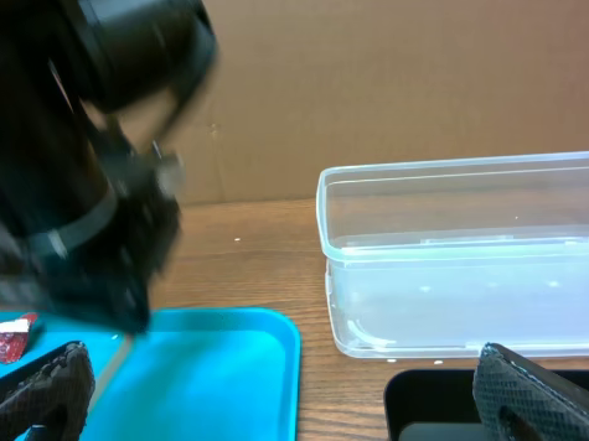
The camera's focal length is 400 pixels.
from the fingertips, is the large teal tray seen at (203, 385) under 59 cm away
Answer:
Yes
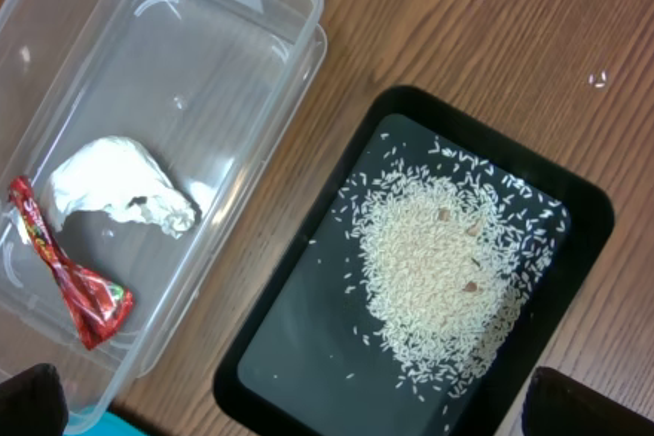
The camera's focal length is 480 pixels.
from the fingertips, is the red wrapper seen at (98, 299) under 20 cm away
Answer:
No
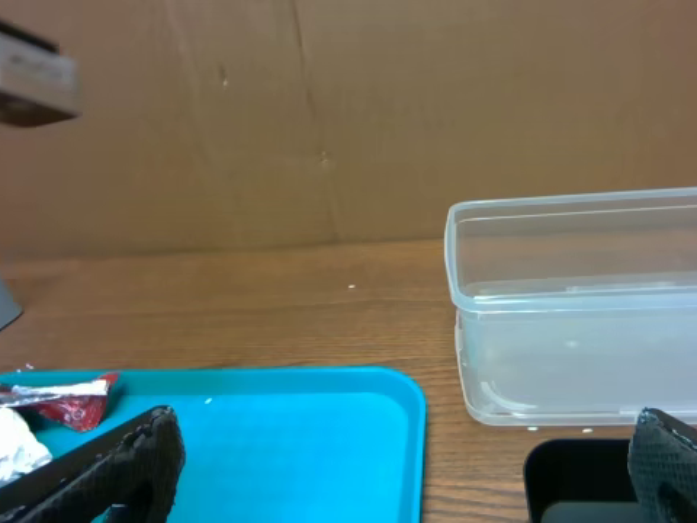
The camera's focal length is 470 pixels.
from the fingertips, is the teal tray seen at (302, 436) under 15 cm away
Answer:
No
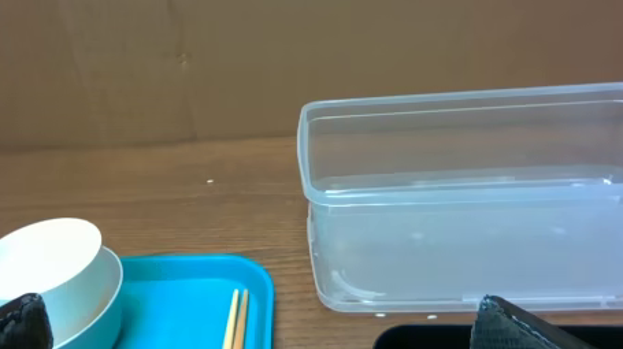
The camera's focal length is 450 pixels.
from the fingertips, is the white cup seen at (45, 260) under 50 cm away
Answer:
Yes
